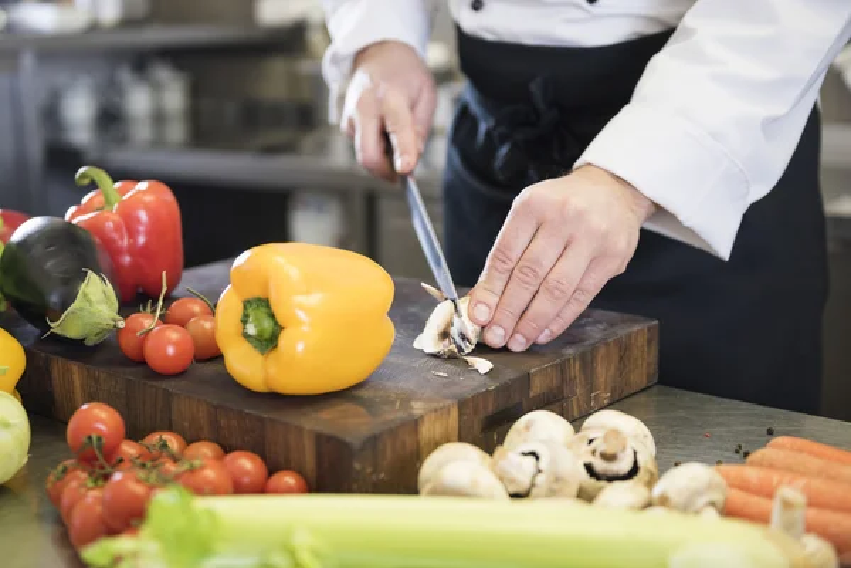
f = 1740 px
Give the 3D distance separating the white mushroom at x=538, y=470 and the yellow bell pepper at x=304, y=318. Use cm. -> Close to 16.3 cm.
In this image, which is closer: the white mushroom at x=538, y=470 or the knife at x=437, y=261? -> It looks like the white mushroom is nearer.
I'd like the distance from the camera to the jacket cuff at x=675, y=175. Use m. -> It's about 1.074 m away.
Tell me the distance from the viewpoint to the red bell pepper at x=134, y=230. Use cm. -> The red bell pepper at x=134, y=230 sits about 116.7 cm away.
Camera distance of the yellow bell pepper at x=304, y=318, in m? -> 0.947 m or so.
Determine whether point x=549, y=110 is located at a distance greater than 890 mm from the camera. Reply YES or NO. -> YES
